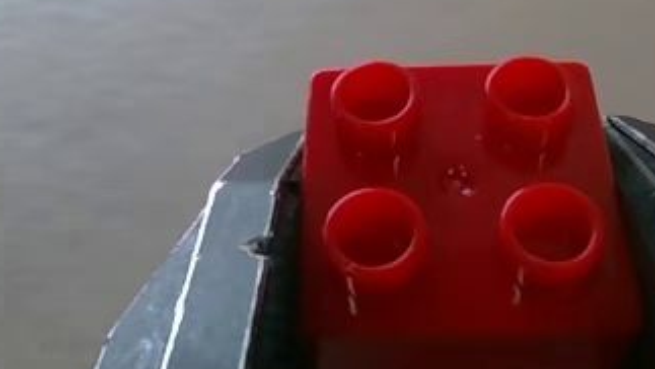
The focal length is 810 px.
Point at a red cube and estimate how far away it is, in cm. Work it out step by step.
Location: (459, 240)
Opposite edges: (303, 264), (630, 254)
Size in the image = √((630 - 303)² + (264 - 254)²) = 327 px
True size ≈ 3.0 cm
Depth = focal length × true size / size in the image = 810 × 3.0 / 327 = 7.4 cm
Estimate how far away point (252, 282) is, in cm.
6.5
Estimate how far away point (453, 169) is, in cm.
8.0
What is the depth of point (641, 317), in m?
0.07
